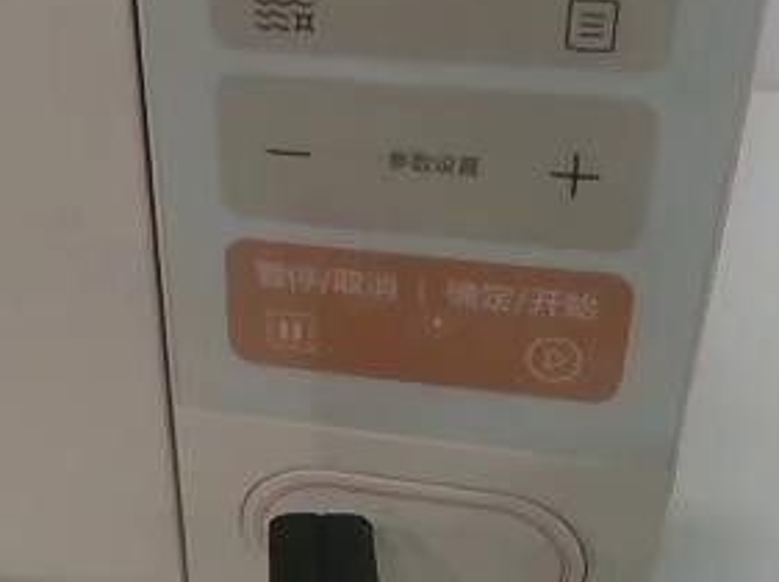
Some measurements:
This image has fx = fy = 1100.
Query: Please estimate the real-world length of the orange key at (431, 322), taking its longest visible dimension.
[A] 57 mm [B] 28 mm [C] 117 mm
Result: A
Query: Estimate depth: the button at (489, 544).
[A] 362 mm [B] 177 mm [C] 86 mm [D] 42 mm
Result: B
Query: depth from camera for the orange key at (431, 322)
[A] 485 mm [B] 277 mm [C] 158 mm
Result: C
